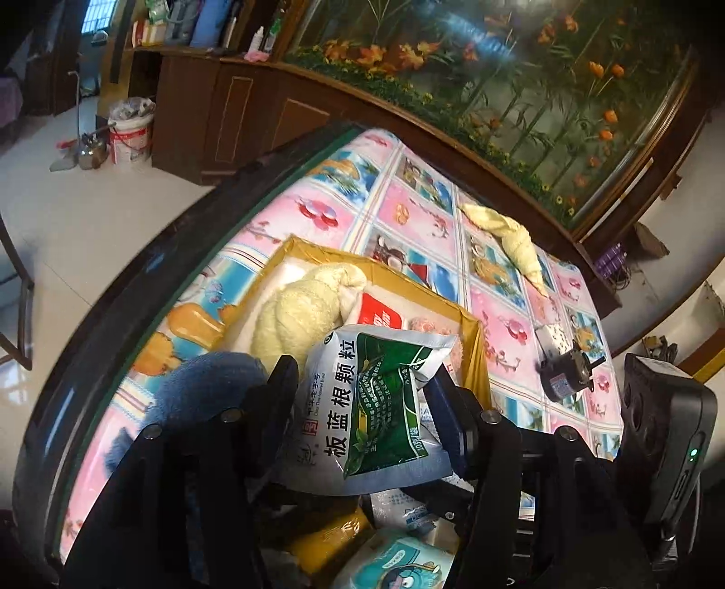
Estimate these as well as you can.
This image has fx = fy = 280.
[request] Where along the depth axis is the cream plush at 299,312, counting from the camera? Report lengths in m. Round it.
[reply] It's 0.16 meters away.
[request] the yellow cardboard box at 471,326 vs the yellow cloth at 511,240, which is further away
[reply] The yellow cloth is further.
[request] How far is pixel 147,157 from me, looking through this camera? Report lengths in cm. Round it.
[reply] 118 centimeters from the camera.
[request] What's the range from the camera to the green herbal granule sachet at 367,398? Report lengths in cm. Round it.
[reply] I'd say 10 centimeters.
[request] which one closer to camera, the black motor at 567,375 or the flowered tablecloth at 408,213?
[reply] The black motor is the nearer one.
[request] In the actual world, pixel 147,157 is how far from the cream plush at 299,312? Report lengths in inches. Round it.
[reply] About 72 inches.
